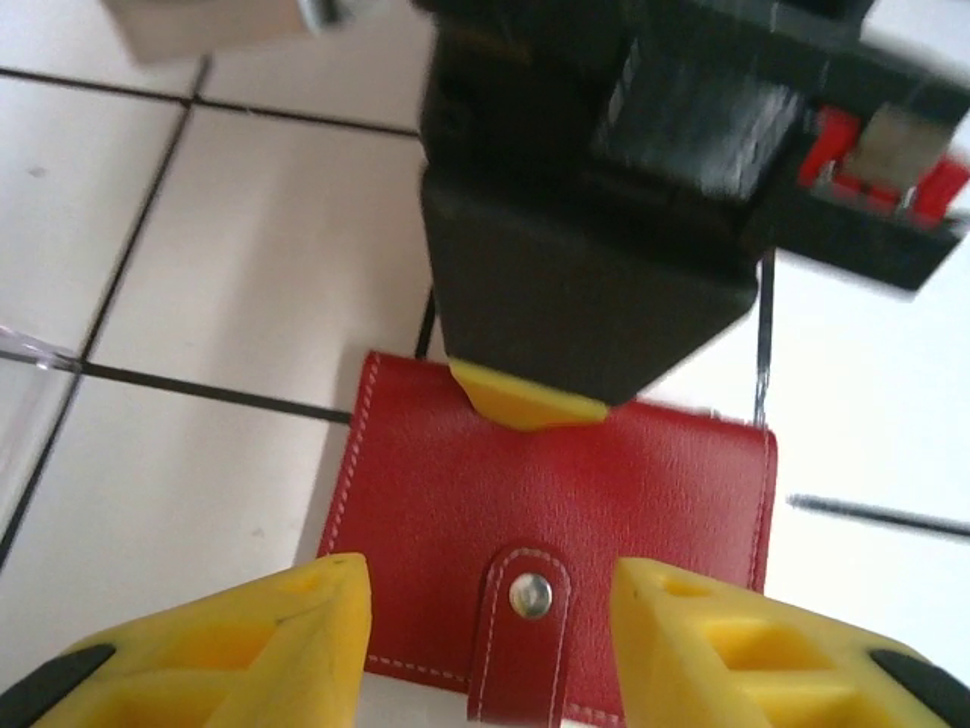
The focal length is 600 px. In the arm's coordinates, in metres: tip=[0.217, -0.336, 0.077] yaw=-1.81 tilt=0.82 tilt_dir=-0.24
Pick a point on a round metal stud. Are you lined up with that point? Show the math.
Round metal stud: at (531, 592)
Where the gripper would land if it went straight down: (490, 587)
Gap right in the image ≈ 0.009 m
Gap up in the image ≈ -0.001 m
Image right, in the arm's axes = (cos(yaw), sin(yaw)) = (cos(-1.81), sin(-1.81)) = (-0.237, -0.972)
Image up, in the arm's axes = (-sin(yaw), cos(yaw)) = (0.972, -0.237)
Move = gap right × image right + gap up × image up = 0.009 × (-0.237, -0.972) + (-0.001) × (0.972, -0.237) = (-0.003, -0.009) m
New position = tip + move = (0.217, -0.336) + (-0.003, -0.009) = (0.214, -0.345) m
Distance to move = √((-0.003)² + (-0.009)²) = 0.009 m
Lined up (within 0.02 m)? 0.009 < 0.02, so yes
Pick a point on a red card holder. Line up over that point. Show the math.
Red card holder: at (456, 504)
Where the gripper would land if it went straight down: (490, 587)
Gap right in the image ≈ -0.008 m
Gap up in the image ≈ 0.019 m
Image right, in the arm's axes = (cos(yaw), sin(yaw)) = (cos(-1.81), sin(-1.81)) = (-0.237, -0.972)
Image up, in the arm's axes = (-sin(yaw), cos(yaw)) = (0.972, -0.237)
Move = gap right × image right + gap up × image up = -0.008 × (-0.237, -0.972) + 0.019 × (0.972, -0.237) = (0.020, 0.003) m
New position = tip + move = (0.217, -0.336) + (0.020, 0.003) = (0.237, -0.333) m
Distance to move = √(0.020² + 0.003²) = 0.02022 m
Lined up to begin with (within 0.02 m)? 0.02022 ≥ 0.02, so no
